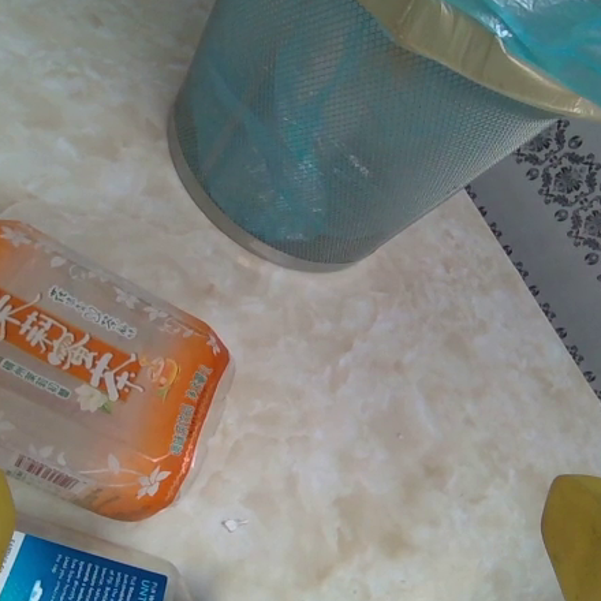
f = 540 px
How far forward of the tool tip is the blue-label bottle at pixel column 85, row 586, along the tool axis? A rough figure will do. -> 7 cm
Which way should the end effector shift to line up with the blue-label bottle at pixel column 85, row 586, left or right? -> Left
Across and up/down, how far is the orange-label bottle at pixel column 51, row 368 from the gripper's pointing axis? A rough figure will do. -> Left: 9 cm; down: 5 cm
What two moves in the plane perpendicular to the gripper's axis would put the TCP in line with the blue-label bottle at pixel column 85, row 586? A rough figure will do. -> Left: 8 cm; down: 12 cm
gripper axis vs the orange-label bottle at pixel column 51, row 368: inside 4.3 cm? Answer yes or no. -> No
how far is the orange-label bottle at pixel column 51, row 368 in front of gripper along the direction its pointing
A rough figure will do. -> 12 cm
